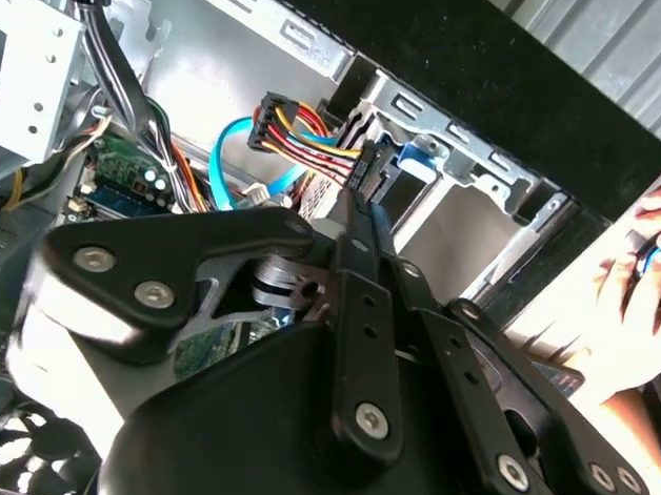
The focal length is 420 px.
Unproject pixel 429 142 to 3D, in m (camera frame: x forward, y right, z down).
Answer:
(0.172, 0.041, -0.043)

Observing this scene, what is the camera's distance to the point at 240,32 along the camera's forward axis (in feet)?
0.957

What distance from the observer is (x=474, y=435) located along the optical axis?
70 millimetres

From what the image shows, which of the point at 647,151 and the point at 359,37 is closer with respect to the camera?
the point at 359,37

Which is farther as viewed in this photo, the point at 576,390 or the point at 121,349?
the point at 576,390

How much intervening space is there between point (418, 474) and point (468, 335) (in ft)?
0.169

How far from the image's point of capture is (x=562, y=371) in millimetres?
458

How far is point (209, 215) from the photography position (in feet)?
0.320

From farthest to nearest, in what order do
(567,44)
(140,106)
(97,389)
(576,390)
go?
(576,390) > (567,44) > (140,106) > (97,389)

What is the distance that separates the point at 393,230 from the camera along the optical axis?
200 millimetres

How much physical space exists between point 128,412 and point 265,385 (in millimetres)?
21

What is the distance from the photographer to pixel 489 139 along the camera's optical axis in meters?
0.157

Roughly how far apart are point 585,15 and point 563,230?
0.203 meters

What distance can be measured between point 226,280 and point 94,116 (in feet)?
0.769

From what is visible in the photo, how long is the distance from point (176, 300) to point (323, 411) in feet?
0.104

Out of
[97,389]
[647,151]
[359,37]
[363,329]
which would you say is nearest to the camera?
[97,389]

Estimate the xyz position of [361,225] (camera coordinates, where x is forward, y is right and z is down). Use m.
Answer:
(0.143, 0.011, -0.008)

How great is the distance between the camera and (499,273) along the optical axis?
0.638ft

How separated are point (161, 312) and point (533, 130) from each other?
0.479 feet

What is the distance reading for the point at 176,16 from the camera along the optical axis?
0.285 meters

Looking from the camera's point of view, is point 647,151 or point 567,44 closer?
point 647,151

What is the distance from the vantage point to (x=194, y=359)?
0.422 meters

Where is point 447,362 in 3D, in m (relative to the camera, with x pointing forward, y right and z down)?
(0.086, 0.024, 0.024)
